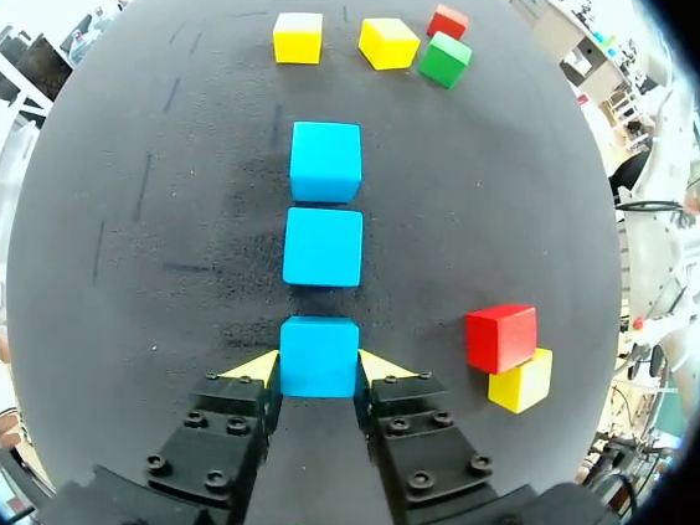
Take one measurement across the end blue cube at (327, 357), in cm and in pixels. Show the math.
True size ≈ 3.0 cm
Edge pixels: (279, 357), (358, 357)
Apparent size = 358 - 279 = 79 px
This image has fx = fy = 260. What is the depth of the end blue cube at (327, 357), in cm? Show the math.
Depth = focal length × true size / apparent size = 260 × 3.0 / 79 = 9.9 cm
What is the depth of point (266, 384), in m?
0.078
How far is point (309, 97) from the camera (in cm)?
14.5
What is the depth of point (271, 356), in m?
0.097
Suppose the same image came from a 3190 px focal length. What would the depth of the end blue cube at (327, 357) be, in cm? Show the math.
Depth = focal length × true size / apparent size = 3190 × 3.0 / 79 = 121.1 cm
